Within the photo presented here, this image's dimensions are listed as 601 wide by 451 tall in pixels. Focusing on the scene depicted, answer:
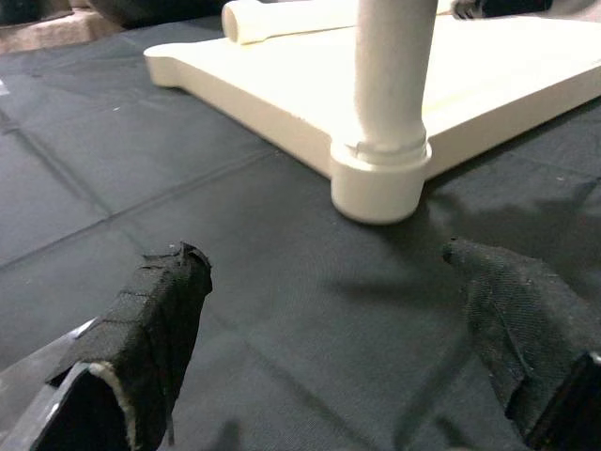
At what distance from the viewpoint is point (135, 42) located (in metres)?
0.596

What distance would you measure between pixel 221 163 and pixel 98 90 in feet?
0.759

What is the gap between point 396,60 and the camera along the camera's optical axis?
0.499ft

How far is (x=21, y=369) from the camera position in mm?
142

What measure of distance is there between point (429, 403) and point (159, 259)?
3.92 inches

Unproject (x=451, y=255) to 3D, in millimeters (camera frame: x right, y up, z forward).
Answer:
(41, -7, 102)

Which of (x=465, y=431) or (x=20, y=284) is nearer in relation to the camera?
(x=465, y=431)

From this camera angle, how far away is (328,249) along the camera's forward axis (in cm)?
18.7

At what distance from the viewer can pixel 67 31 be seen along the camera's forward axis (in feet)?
2.890

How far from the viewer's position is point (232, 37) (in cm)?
41.8

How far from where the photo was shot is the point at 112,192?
0.773 feet

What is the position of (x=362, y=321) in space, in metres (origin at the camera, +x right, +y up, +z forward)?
(0.025, -0.037, 0.154)

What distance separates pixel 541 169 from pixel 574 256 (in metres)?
0.084

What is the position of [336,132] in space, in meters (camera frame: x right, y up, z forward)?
(0.020, 0.050, 0.200)

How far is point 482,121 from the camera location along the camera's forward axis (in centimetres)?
23.5

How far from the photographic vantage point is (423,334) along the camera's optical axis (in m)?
0.149

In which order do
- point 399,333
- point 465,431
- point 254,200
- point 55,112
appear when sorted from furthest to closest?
point 55,112 > point 254,200 > point 399,333 > point 465,431

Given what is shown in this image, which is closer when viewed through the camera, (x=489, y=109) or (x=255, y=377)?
(x=255, y=377)

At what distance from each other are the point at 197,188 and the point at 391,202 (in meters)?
0.117

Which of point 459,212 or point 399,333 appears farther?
point 459,212

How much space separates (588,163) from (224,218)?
23.5 centimetres

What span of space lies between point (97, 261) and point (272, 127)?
0.146 m

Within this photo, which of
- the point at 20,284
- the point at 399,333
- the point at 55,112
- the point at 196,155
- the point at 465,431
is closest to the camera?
the point at 465,431
